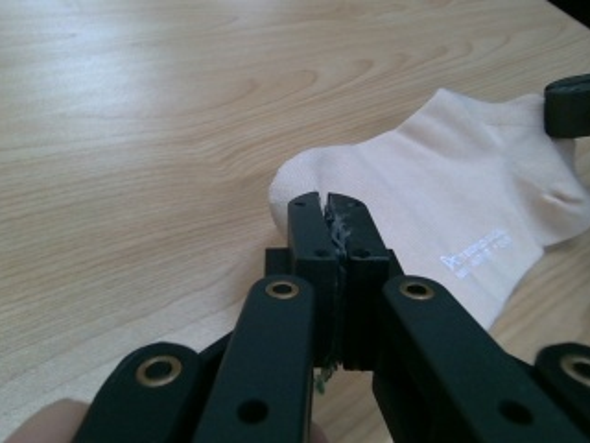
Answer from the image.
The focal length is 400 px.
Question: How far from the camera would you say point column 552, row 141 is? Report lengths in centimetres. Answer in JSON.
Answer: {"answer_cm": 19.8}

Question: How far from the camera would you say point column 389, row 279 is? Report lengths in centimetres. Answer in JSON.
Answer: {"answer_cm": 8.4}

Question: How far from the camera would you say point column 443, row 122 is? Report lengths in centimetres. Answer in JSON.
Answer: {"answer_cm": 19.7}

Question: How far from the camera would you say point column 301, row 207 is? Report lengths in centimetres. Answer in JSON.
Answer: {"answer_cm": 10.4}

